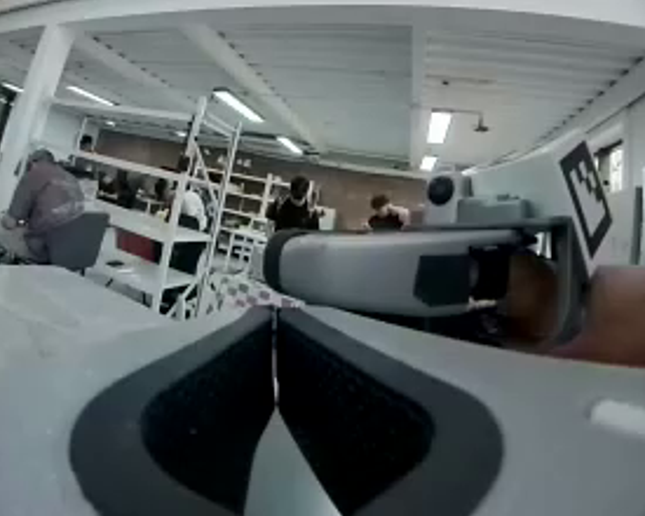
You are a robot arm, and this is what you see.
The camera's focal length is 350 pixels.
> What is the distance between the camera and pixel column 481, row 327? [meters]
~0.17 m
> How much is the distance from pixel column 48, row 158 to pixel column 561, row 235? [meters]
~2.59 m
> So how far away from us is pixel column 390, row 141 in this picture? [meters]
~5.27 m
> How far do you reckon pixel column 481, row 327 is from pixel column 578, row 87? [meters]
~4.04 m
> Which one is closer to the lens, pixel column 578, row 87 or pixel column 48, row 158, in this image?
pixel column 48, row 158
